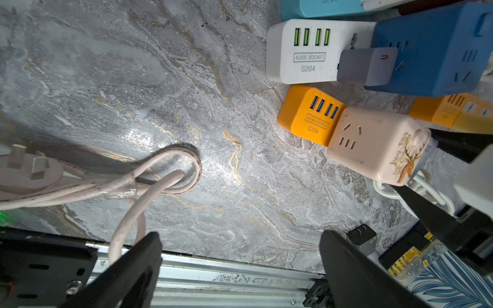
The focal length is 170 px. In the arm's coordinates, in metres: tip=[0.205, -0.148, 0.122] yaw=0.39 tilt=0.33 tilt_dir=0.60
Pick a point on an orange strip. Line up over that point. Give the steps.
Orange strip: pixel (307, 115)
Where the gripper would land: (210, 153)
Error right in the image ≈ 0.097 m
Error up in the image ≈ 0.041 m
Image right, in the arm's axes = (cos(yaw), sin(yaw)) = (cos(0.39), sin(0.39)) = (0.925, 0.380)
Image up, in the arm's axes = (-sin(yaw), cos(yaw)) = (-0.380, 0.925)
Move = error right · image right + error up · image up = 0.097 · (0.925, 0.380) + 0.041 · (-0.380, 0.925) = (0.074, 0.075) m
Goal = tip + move = (0.205, -0.148) + (0.074, 0.075) = (0.279, -0.073) m
Distance to move = √(0.074² + 0.075²) = 0.105 m
Already lined up (within 0.02 m)? 0.105 ≥ 0.02, so no
